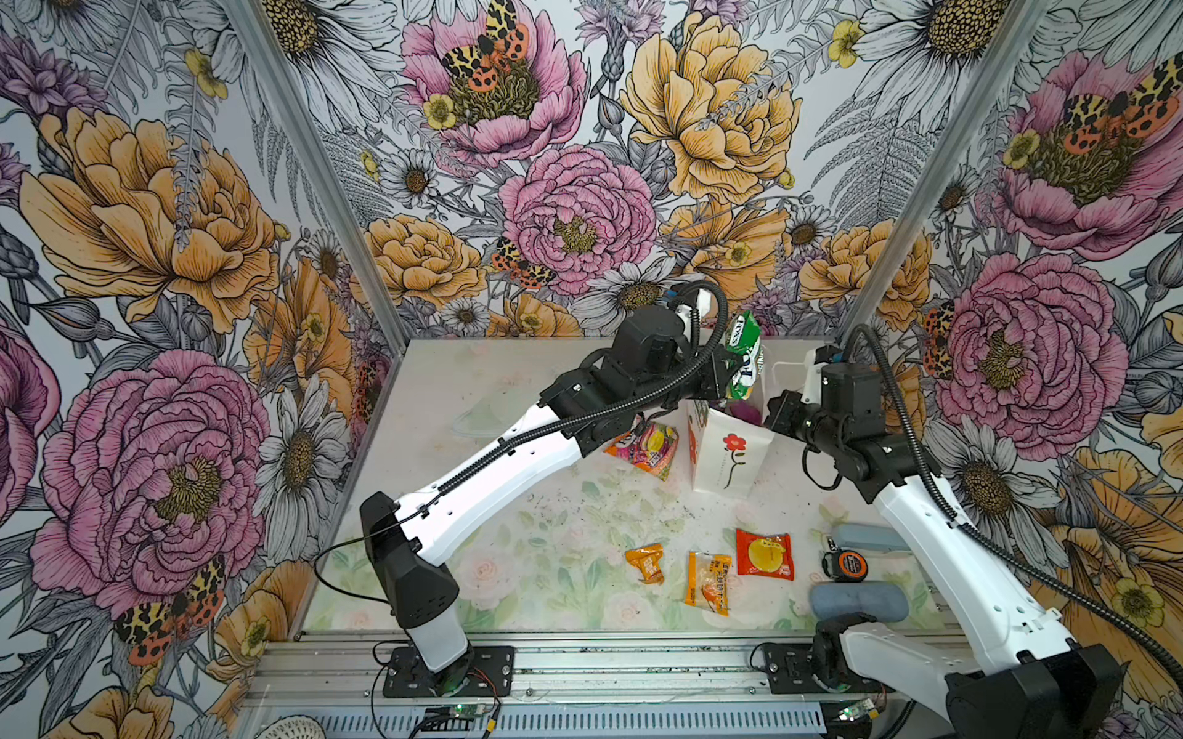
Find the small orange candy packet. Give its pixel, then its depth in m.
(646, 558), 0.854 m
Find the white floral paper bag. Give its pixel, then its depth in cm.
(726, 451), 82.0 cm
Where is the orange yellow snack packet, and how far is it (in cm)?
(707, 576), 83.6 cm
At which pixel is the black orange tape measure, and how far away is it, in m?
(846, 566), 0.834 m
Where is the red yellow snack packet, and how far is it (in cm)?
(771, 556), 86.3 cm
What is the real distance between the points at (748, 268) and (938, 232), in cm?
37.3
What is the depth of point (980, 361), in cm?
84.7
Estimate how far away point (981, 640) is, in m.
0.426
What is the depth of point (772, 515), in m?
0.940
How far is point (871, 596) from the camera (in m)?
0.804
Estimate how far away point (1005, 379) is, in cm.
79.4
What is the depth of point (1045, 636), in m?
0.403
